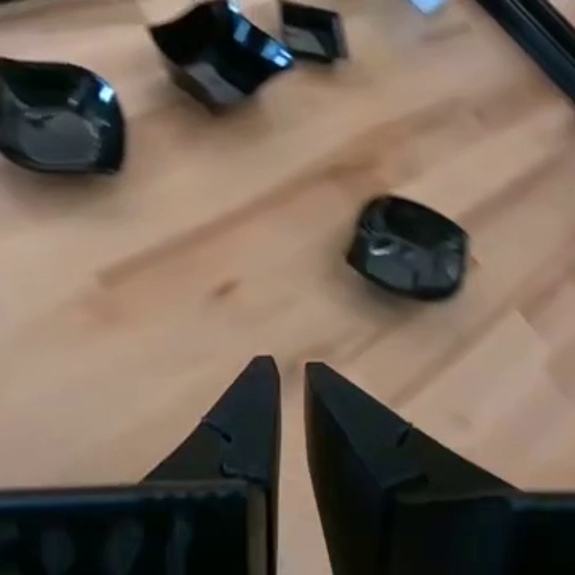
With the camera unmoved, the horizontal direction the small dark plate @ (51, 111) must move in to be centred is right.
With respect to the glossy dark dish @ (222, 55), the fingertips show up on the right side of the frame.
